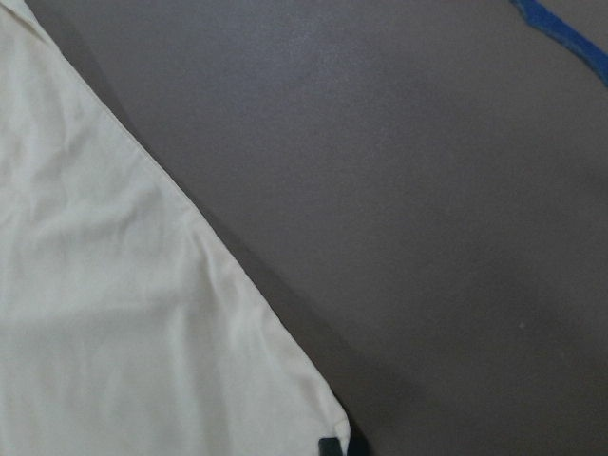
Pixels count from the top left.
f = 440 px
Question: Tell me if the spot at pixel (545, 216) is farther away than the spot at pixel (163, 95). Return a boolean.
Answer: False

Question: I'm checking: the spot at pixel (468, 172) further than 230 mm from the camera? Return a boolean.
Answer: False

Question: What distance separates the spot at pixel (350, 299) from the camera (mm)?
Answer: About 178 mm.

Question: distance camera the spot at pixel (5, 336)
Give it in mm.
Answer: About 222 mm.

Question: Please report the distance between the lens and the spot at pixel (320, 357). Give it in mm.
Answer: About 177 mm.

